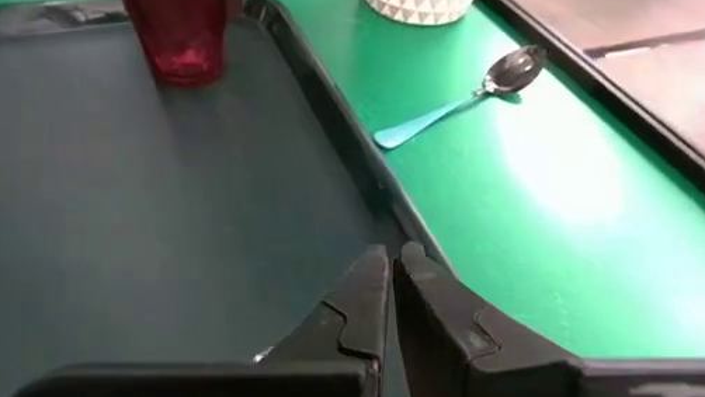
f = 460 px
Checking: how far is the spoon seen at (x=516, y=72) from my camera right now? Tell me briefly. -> 45.7 cm.
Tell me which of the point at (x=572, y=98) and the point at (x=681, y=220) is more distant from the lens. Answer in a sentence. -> The point at (x=572, y=98) is farther.
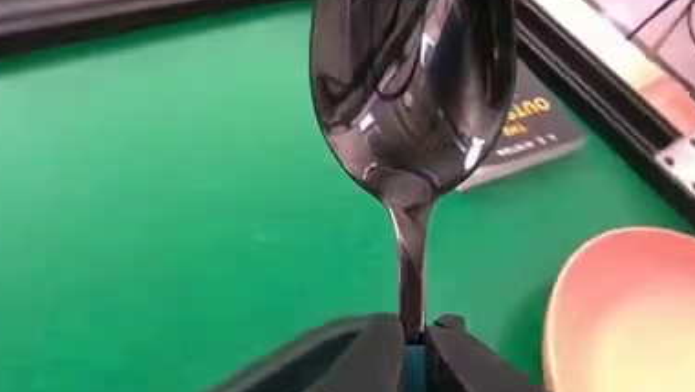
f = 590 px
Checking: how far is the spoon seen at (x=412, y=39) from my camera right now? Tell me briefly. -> 10.9 cm.
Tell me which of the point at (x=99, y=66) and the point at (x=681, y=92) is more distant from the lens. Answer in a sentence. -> The point at (x=681, y=92) is farther.
